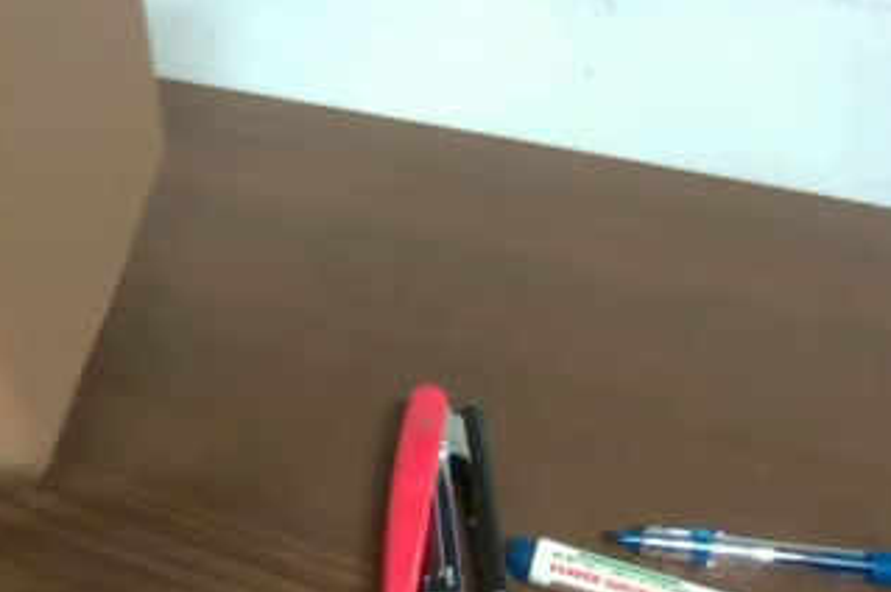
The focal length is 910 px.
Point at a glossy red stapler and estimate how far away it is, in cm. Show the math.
Location: (442, 484)
Endpoints: (389, 508), (495, 508)
Size in the image = 495 - 389 = 106 px
True size ~ 3.7 cm
Depth = focal length * true size / size in the image = 910 * 3.7 / 106 = 31.8 cm
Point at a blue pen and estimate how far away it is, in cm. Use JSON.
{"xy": [696, 548], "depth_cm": 31.7}
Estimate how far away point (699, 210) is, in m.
0.540
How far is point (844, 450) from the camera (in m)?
0.371
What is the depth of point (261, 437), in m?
0.363
